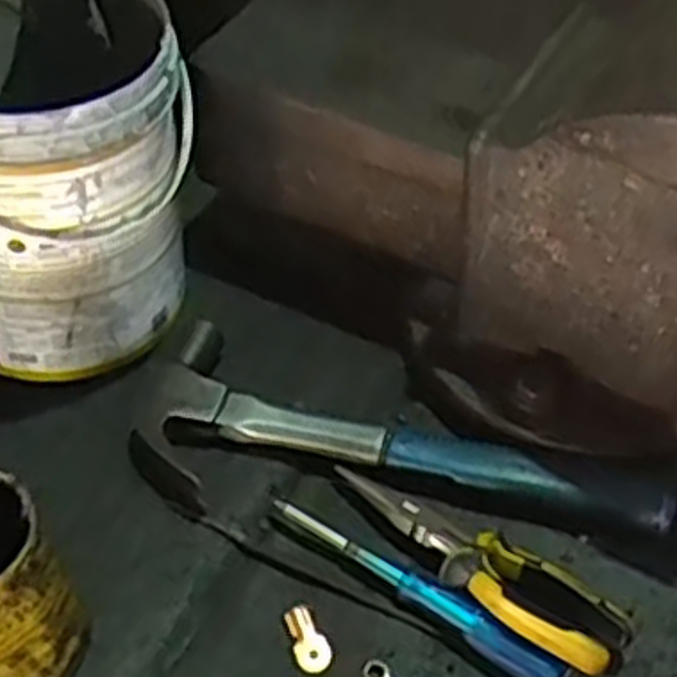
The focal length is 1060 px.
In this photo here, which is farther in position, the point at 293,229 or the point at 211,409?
the point at 293,229

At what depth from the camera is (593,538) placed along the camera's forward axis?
2.030 ft

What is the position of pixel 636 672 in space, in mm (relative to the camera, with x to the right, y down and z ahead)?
(165, 185, 561)

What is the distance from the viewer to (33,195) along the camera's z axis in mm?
599

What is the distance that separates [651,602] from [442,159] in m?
0.29

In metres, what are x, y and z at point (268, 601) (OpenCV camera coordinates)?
(-0.040, 0.150, 0.602)

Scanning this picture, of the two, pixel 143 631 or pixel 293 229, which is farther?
pixel 293 229

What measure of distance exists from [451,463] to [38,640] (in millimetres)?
250

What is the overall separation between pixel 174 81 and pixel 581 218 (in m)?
0.24

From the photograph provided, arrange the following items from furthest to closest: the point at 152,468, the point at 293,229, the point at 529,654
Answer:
the point at 293,229 > the point at 152,468 > the point at 529,654

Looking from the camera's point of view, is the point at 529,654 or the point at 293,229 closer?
the point at 529,654

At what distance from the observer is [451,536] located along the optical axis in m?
0.60

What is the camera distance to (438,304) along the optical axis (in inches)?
28.36

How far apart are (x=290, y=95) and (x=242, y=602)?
305mm

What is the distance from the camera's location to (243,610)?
0.60 metres

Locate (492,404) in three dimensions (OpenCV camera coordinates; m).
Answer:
(0.096, 0.041, 0.653)

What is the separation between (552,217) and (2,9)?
376 millimetres

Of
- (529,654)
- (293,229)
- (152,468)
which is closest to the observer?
(529,654)

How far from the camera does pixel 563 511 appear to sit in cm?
62.0

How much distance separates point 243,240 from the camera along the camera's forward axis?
0.79 metres

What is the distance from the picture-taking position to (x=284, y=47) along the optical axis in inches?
26.78

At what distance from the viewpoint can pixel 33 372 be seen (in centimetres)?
70.8

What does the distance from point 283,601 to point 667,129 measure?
0.33 metres
